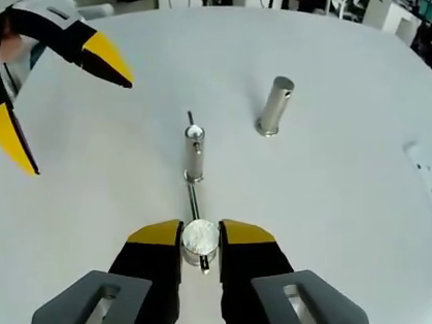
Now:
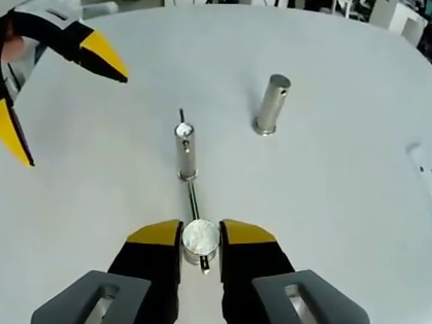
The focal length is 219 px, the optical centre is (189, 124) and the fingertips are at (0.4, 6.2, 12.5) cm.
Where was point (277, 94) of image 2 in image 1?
[281, 95]
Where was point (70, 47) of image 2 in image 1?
[72, 49]
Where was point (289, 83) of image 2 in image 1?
[292, 85]
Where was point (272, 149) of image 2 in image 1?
[274, 149]
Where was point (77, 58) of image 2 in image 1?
[79, 60]
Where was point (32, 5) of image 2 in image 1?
[31, 2]
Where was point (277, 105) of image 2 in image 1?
[281, 107]
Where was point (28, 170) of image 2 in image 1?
[29, 176]
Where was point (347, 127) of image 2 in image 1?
[347, 127]
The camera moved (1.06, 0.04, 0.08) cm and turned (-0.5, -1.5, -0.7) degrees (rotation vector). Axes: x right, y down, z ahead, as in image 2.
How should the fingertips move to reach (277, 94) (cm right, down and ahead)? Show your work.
Match in image 1: (281, 95)
Lens distortion: too large to triangulate
Depth by eye ≈ 18.0 cm
Right of the camera ≈ 7.7 cm
Down from the camera ≈ -2.6 cm
From the fingertips = (right, down, depth) - fingertips = (7.7, -2.6, 18.0) - (0.4, 6.2, 12.5) = (7.3, -8.8, 5.5) cm
Between the fingers? no
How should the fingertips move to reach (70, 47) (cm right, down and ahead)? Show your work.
Match in image 1: (72, 49)
Lens distortion: too large to triangulate
Depth by eye ≈ 14.9 cm
Right of the camera ≈ -9.5 cm
Down from the camera ≈ -6.1 cm
From the fingertips = (right, down, depth) - fingertips = (-9.5, -6.1, 14.9) - (0.4, 6.2, 12.5) = (-9.9, -12.3, 2.4) cm
Between the fingers? no
